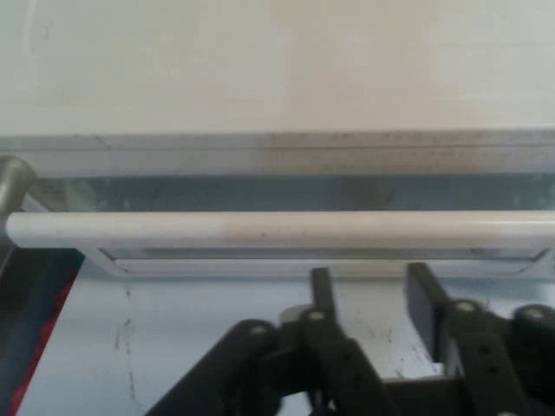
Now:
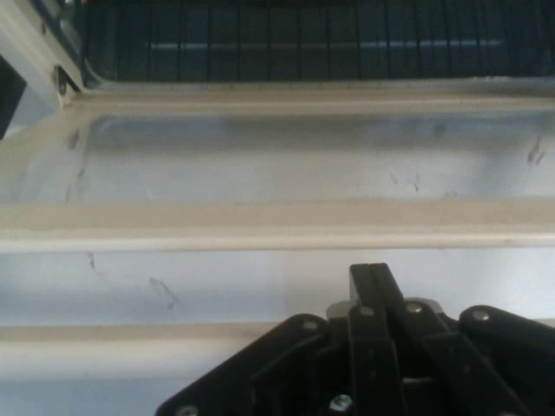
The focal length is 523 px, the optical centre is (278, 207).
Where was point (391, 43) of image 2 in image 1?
hidden
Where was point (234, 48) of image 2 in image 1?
hidden
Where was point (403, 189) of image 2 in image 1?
[378, 341]
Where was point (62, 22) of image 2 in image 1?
hidden
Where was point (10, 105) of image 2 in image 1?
[79, 264]
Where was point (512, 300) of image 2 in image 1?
out of view
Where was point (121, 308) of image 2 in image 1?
out of view
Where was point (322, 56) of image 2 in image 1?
hidden
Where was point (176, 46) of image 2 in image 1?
hidden
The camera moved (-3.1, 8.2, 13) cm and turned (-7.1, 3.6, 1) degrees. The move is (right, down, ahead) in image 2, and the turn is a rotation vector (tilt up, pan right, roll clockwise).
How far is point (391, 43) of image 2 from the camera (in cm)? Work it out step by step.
Same point in image 1: hidden, so can't triangulate
Depth ≈ 43.7 cm
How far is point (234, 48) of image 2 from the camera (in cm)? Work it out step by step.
Same point in image 1: hidden, so can't triangulate
Depth ≈ 43.6 cm
